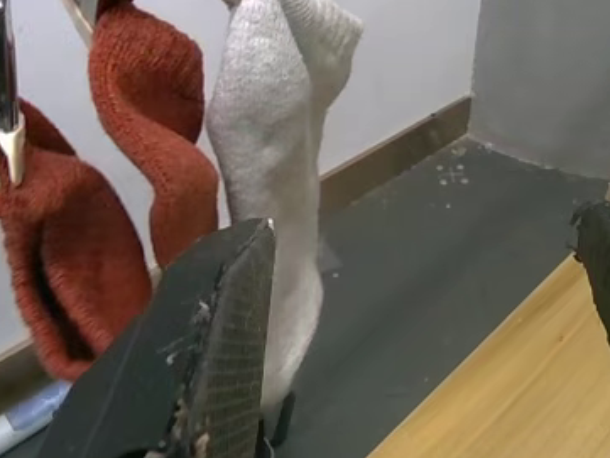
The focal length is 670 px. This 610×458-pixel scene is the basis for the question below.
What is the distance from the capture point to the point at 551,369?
0.287 meters

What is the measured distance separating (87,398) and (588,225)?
0.070m

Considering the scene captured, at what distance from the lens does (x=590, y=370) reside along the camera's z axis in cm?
28.5

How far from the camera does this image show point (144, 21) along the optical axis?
0.175 m

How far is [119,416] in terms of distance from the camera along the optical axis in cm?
6.4

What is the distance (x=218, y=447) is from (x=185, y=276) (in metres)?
0.020

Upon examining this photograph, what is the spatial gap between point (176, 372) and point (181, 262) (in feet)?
0.063

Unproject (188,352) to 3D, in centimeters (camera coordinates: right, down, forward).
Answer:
(-1.1, 1.2, 6.8)

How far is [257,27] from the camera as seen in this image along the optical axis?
0.588 feet

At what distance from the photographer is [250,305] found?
0.272ft

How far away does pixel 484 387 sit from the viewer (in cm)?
28.5

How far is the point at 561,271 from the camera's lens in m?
0.319

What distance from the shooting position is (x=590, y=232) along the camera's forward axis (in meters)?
0.094

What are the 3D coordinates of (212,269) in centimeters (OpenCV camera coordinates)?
(-1.1, 0.4, 7.9)

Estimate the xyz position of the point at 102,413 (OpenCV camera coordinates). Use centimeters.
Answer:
(-1.8, 1.7, 6.5)
